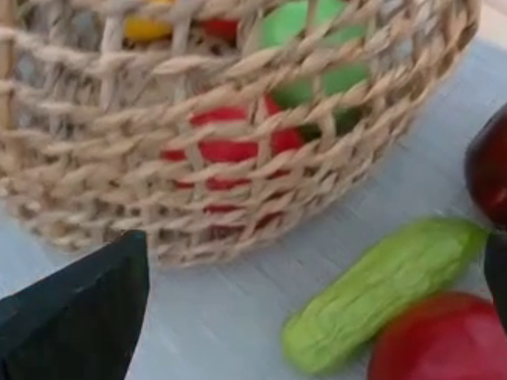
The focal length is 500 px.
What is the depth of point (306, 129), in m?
0.216
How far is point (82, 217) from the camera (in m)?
0.227
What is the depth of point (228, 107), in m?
0.184
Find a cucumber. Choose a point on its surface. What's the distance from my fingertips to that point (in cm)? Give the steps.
Where the fingertips would meet: pixel (327, 251), depth ≈ 10.9 cm
Cucumber: pixel (383, 289), depth ≈ 24.7 cm
Ahead = object depth − fingertip depth = 24.7 − 10.9 = 13.8 cm
Right of the fingertips ≈ 4.1 cm
Down from the fingertips ≈ 4.2 cm
Total distance = √(ahead² + right² + down²) = √(13.8² + 4.1² + 4.2²) = 15.0 cm
